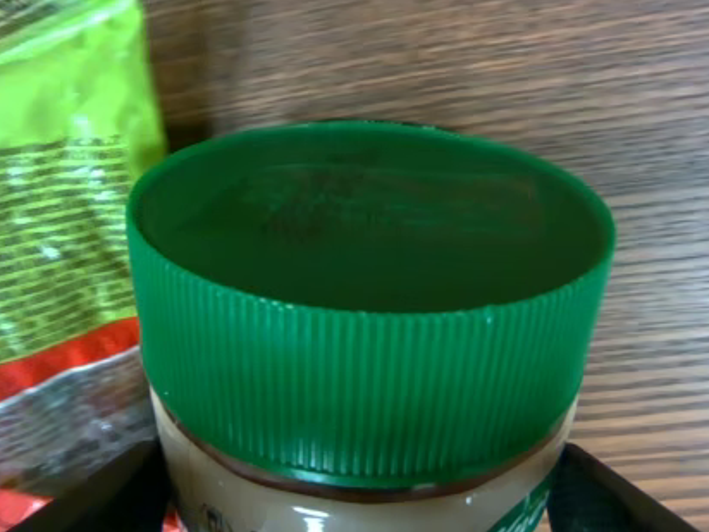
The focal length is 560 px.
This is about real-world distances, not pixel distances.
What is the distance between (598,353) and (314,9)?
98 millimetres

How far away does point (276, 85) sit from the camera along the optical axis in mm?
106

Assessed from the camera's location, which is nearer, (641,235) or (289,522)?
(289,522)

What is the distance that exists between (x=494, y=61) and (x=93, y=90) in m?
0.068

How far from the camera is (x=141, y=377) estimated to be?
0.121 meters

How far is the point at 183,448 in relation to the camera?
0.242 feet

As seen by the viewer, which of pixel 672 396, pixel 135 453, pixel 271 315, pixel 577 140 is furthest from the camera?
pixel 672 396

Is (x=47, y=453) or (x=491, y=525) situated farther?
(x=47, y=453)

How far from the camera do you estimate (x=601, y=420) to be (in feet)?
0.463

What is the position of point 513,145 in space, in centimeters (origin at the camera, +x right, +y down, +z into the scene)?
(3.1, -2.3, 10.8)

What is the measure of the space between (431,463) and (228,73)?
7.9 cm

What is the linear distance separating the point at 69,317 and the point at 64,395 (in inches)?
0.73

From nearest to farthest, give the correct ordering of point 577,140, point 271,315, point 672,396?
1. point 271,315
2. point 577,140
3. point 672,396

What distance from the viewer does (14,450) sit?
110mm

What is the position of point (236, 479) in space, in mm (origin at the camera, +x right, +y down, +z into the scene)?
(-14, 26, 69)

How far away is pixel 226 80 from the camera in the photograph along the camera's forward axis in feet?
0.347

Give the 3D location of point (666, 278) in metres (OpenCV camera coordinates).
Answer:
(0.068, 0.003, 0.120)

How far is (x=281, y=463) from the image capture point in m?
0.065

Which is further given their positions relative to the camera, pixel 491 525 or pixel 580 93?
pixel 580 93

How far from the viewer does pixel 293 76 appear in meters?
0.105

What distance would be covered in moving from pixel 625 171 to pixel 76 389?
0.118 meters

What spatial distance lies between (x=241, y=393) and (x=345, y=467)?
14 mm

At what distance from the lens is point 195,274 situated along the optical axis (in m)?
0.060
